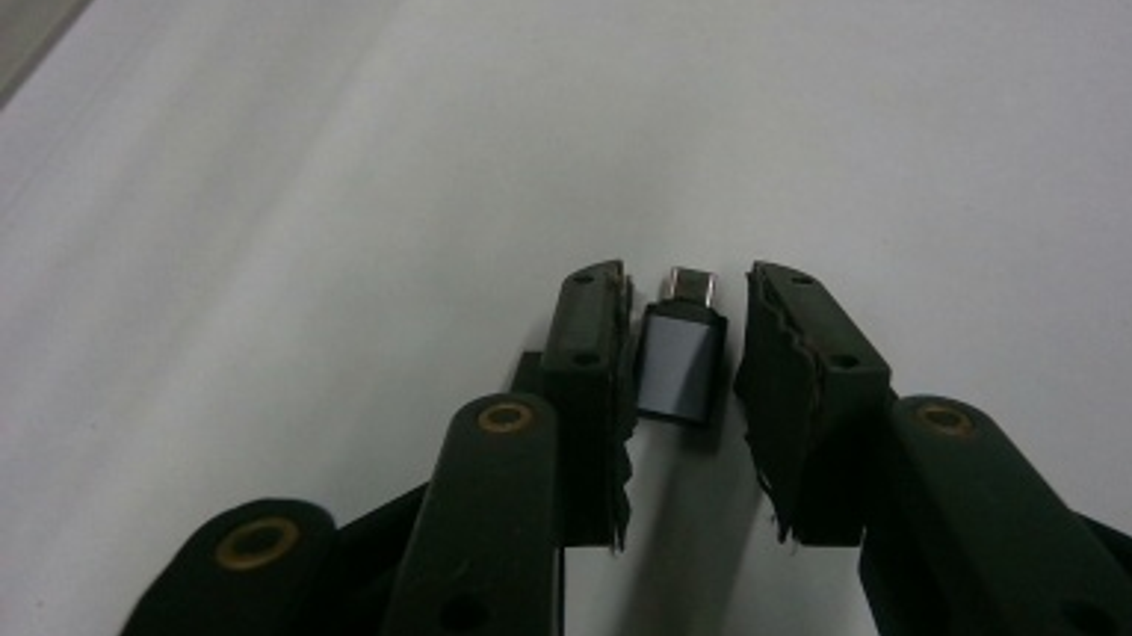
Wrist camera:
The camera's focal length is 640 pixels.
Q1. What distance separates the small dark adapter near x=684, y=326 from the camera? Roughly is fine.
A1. 10 centimeters

